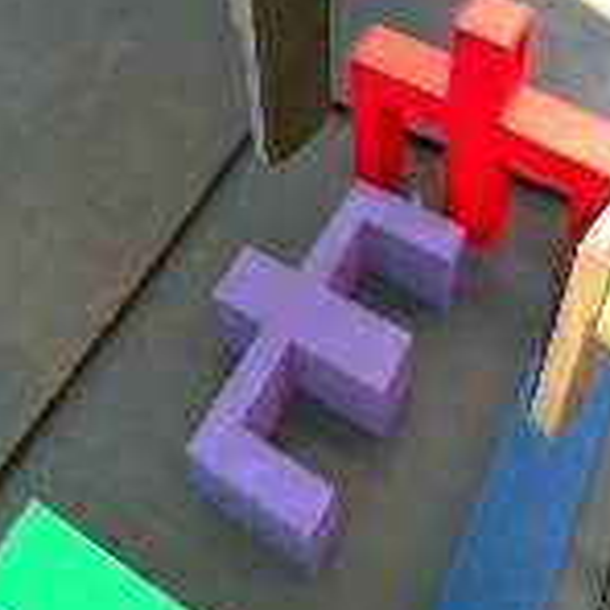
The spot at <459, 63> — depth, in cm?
about 32.4 cm
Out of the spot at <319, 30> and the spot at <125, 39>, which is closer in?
the spot at <319, 30>
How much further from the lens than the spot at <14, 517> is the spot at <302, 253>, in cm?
about 7.0 cm
